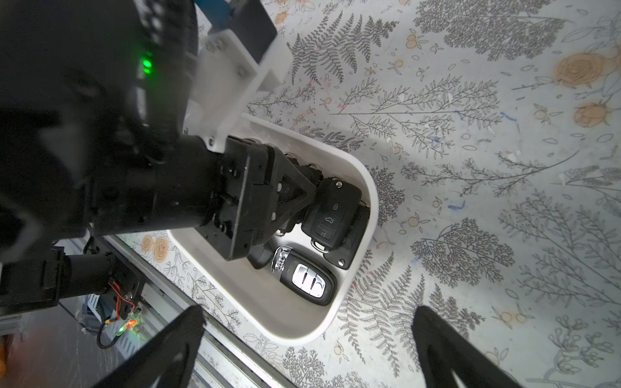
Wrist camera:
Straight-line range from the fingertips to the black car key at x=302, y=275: 0.143m.
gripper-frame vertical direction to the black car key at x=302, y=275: Down.
